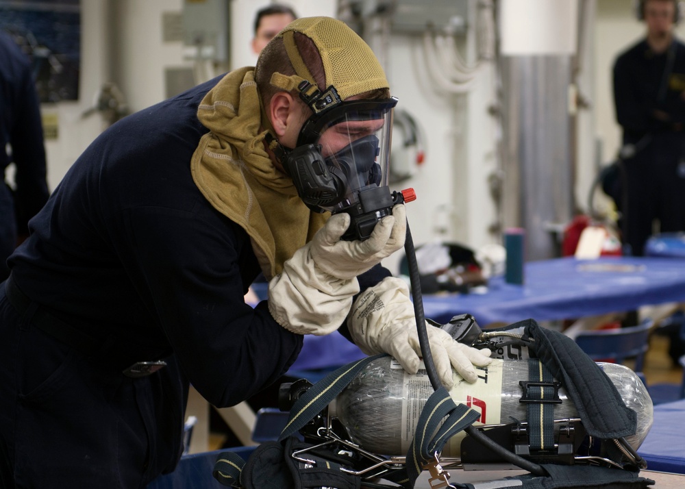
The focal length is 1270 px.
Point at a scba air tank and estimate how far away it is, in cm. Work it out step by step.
Location: (491, 395)
Opposite edges: (329, 409), (647, 395)
Span in pixels = sqrt((647 - 329)^2 + (409 - 395)^2) = 318 px
Actual span: about 46.3 cm
Depth = focal length * actual span / span in pixels = 1270 * 46.3 / 318 = 184.9 cm
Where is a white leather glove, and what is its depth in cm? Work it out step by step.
Location: (401, 333)
Opposite edges: (354, 303), (476, 374)
Span in pixels = sqrt((476 - 354)^2 + (374 - 303)^2) = 141 px
Actual span: about 21.8 cm
Depth = focal length * actual span / span in pixels = 1270 * 21.8 / 141 = 196.4 cm
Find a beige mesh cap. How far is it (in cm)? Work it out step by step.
Location: (336, 55)
Opposite edges: (290, 24), (388, 87)
Span in pixels = sqrt((388 - 290)^2 + (87 - 24)^2) = 117 px
Actual span: about 16.9 cm
Depth = focal length * actual span / span in pixels = 1270 * 16.9 / 117 = 183.4 cm
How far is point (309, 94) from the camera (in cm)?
181.1
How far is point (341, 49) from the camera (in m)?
1.832
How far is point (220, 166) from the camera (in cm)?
185.0
